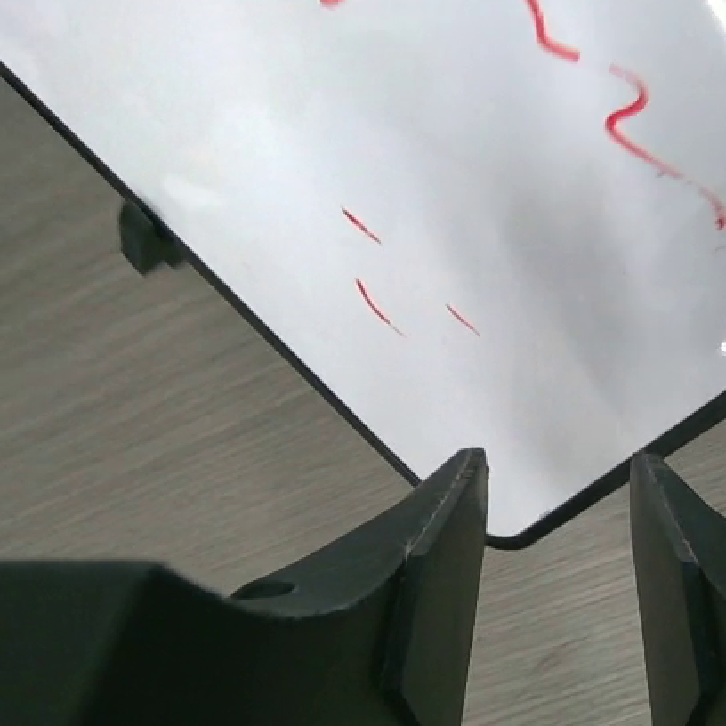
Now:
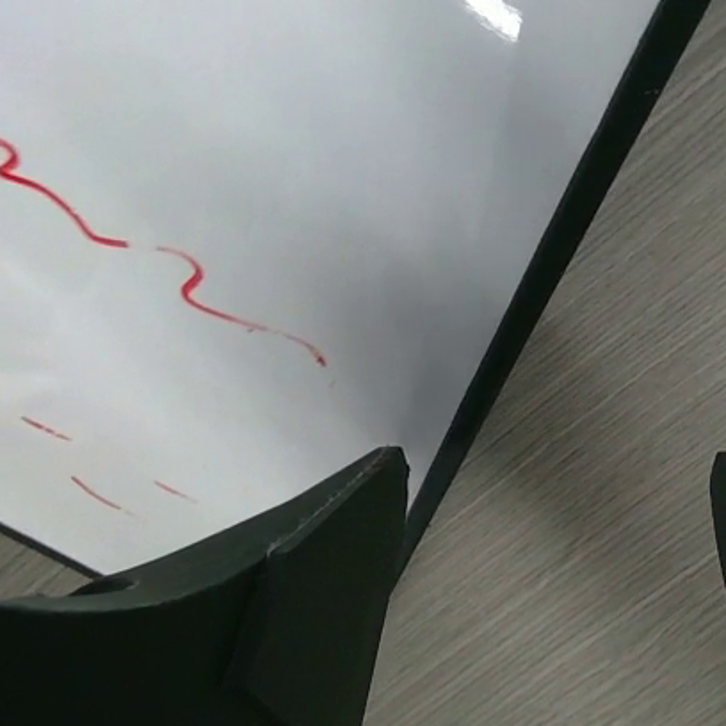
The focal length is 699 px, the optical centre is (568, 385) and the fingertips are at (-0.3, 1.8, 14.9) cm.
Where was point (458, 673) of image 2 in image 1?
[612, 579]
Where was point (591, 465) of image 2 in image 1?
out of view
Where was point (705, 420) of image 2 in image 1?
out of view
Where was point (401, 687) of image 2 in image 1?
[554, 575]
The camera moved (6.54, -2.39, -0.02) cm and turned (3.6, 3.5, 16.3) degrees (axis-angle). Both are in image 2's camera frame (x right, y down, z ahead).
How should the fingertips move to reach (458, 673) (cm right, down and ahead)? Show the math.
Same point in image 1: (612, 579)
Lens distortion: small
With the camera's turn undone = (612, 579) rotated by (-3.6, -3.5, -16.3) degrees = (630, 611)
Shift in x = 630 - 458 = 172 px
Pixels from centre = 630 - 568 = 62 px
Depth = (focal length × move right - pixels from centre × move ahead) / shift = (699 × 6.54 - 62 × (-0.02)) / 172 = (4571.46 - (-1.24)) / 172 = 4572.7 / 172 = 26.6 cm
Right of the camera = (x - centre x) × depth / focal length = (458 - 568) × 26.6 / 699 = -4.2 cm
Down from the camera = (y - centre y) × depth / focal length = (673 - 385) × 26.6 / 699 = 11.0 cm
From the fingertips = (right, down, depth) - fingertips = (-4.2, 11.0, 26.6) - (-0.3, 1.8, 14.9) = (-3.9, 9.2, 11.7) cm
Between the fingers? no
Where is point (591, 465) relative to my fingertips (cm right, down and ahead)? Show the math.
Same point in image 1: out of view, so can't triangulate
Depth by eye ≈ 25.5 cm
Right of the camera = (x - centre x) × depth / focal length = (591 - 568) × 25.5 / 699 = 0.8 cm
Down from the camera = (y - centre y) × depth / focal length = (465 - 385) × 25.5 / 699 = 2.9 cm
From the fingertips = (right, down, depth) - fingertips = (0.8, 2.9, 25.5) - (-0.3, 1.8, 14.9) = (1.1, 1.1, 10.6) cm
Between the fingers? no
